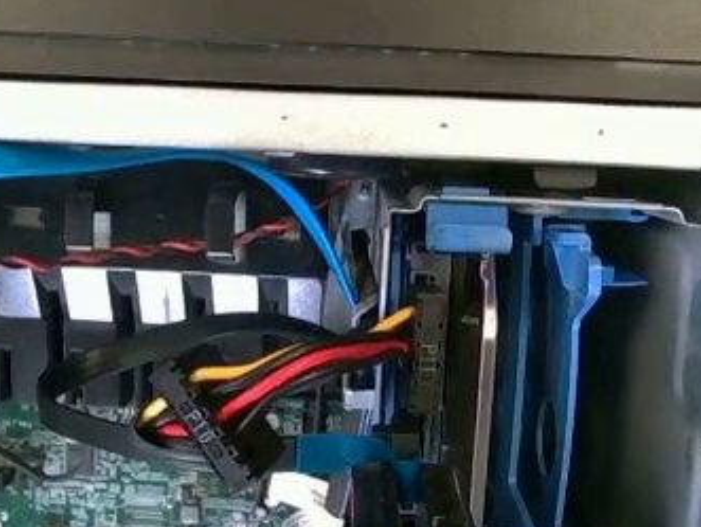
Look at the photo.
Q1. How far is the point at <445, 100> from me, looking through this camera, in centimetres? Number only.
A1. 14.9

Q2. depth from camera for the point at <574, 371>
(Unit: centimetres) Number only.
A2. 19.4

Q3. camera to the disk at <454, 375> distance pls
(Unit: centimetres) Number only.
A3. 17.6

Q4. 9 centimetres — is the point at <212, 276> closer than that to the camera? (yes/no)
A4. No.

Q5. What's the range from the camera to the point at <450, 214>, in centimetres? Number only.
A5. 16.7

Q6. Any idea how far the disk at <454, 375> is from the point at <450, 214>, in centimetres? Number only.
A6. 3.5

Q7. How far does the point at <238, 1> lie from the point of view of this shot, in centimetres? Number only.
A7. 14.6

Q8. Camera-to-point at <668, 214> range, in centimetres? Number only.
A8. 17.1

